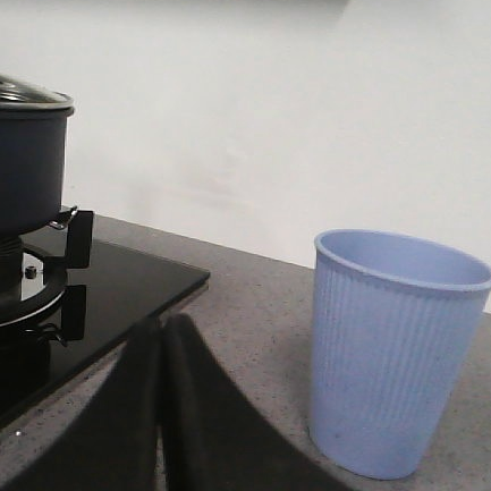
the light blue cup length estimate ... 123 mm
